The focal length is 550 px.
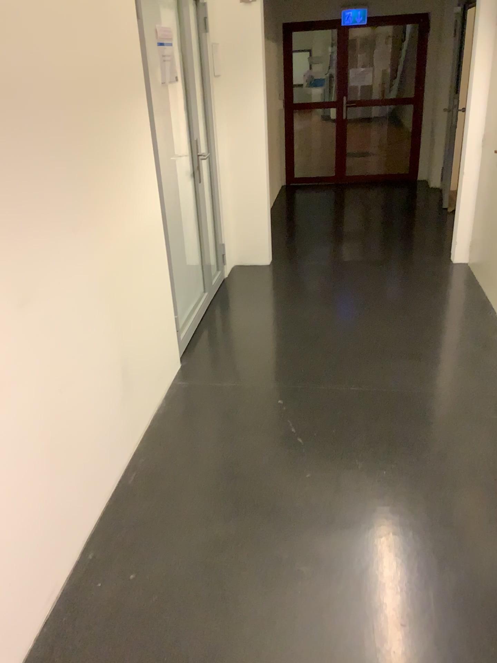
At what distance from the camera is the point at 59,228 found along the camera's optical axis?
180cm

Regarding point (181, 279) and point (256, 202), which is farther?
point (256, 202)

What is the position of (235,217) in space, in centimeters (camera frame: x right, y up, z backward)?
(-10, 88, -454)

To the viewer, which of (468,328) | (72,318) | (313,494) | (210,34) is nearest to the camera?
(72,318)

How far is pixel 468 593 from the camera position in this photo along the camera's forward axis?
5.72 feet

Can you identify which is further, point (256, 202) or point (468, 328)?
point (256, 202)

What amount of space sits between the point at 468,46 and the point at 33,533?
165 inches

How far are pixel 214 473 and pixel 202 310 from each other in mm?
1726

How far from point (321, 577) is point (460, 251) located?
10.7ft

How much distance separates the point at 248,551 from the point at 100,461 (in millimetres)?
680

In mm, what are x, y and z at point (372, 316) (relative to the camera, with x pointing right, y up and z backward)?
(838, 55, -3686)

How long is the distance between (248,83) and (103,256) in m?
2.60

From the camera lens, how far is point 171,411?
2.77m

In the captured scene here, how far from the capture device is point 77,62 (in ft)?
6.22

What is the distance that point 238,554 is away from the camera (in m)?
1.93

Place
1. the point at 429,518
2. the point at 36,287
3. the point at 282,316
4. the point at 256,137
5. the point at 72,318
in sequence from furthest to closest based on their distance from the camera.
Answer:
the point at 256,137 > the point at 282,316 > the point at 429,518 > the point at 72,318 > the point at 36,287

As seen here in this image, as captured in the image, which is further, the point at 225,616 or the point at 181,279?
the point at 181,279

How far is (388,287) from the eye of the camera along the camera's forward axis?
162 inches

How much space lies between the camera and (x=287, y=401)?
2.80 meters

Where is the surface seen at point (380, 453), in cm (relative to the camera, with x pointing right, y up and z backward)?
(58, -56, -239)

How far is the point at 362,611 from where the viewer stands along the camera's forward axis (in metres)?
1.71

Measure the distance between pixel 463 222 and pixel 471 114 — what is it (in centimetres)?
79

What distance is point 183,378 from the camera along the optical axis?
10.0 feet
